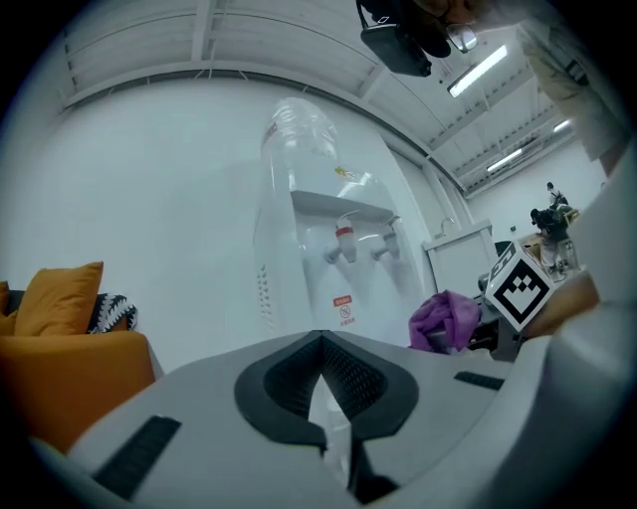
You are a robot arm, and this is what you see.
**Question:** distance from camera to the spot at pixel <302, 300> in centimeters?
**Answer:** 16.2

**Question:** Range to the spot at pixel <350, 339> in centimeters?
**Answer:** 9.3

**Question:** Of the spot at pixel <374, 276> and the spot at pixel <233, 354>, which sits deeper in the scene?
**Answer:** spot at pixel <374, 276>

